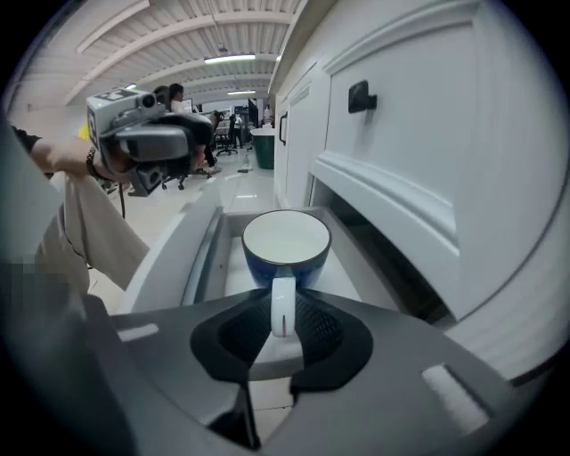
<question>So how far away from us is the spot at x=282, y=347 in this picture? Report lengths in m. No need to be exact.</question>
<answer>Close to 0.11 m.</answer>
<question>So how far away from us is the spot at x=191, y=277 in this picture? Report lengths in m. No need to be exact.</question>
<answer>Close to 0.13 m.</answer>
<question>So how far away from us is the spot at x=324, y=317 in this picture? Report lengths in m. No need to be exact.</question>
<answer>Close to 0.07 m.</answer>
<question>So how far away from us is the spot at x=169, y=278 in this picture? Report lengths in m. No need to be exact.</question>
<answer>Close to 0.09 m.</answer>
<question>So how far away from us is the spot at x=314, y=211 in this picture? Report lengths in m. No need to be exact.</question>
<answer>Close to 0.24 m.</answer>
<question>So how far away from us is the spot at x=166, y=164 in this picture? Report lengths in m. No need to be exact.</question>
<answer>Close to 0.13 m.</answer>
